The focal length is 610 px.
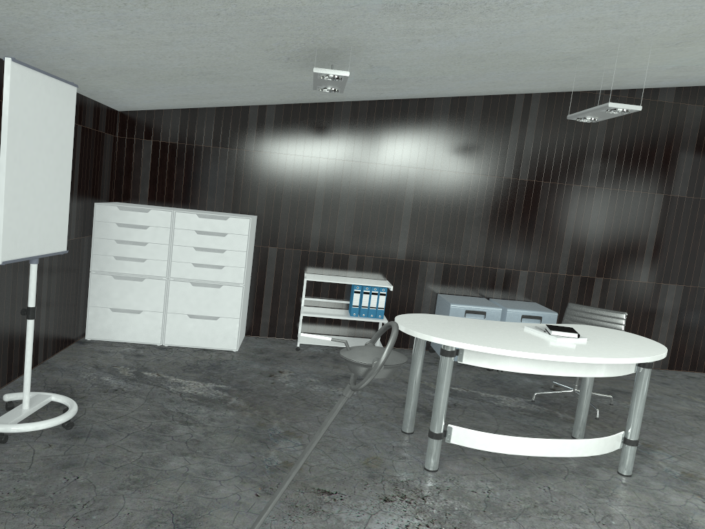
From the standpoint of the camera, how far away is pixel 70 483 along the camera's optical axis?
280cm

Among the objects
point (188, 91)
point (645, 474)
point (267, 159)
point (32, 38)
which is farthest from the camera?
point (267, 159)

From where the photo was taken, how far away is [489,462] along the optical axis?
3507 mm

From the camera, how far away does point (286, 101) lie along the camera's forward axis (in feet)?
18.1

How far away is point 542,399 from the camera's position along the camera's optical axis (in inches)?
190

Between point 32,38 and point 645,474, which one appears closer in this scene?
point 32,38

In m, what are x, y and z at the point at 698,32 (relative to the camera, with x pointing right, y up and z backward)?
(2.11, 1.41, -3.72)

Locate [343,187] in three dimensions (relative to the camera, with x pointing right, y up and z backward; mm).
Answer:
(-88, 725, -5763)

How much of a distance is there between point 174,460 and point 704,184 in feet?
18.2

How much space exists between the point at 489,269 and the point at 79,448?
13.2 ft

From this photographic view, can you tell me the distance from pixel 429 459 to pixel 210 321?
8.55 feet

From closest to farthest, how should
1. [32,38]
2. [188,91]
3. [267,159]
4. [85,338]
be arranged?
[32,38] → [188,91] → [85,338] → [267,159]

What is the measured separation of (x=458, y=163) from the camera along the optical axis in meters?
5.82

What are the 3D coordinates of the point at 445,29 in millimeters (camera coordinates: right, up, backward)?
(512, 1286, -3350)

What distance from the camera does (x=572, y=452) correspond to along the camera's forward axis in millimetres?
3270

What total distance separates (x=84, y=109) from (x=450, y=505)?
3904mm

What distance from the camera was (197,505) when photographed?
272cm

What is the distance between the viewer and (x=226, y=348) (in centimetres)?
529

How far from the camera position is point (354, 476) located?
3.16 m

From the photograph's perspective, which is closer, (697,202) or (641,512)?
(641,512)

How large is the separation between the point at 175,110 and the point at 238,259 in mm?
1565

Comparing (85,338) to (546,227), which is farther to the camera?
(546,227)

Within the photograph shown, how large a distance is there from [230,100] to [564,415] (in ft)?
12.2
